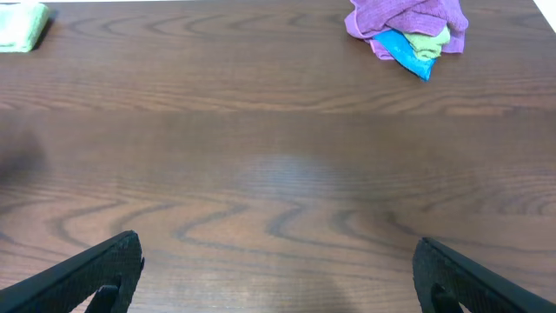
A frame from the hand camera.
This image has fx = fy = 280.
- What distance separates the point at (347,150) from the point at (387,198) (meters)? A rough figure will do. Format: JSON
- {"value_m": 0.10}
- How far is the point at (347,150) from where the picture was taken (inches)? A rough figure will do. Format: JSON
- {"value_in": 18}
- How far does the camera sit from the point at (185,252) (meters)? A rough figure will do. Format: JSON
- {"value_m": 0.40}
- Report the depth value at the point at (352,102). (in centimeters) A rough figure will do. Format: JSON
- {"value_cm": 51}
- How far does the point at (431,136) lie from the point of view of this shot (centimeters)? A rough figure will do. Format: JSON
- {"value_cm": 47}
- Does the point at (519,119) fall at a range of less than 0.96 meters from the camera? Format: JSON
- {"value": true}
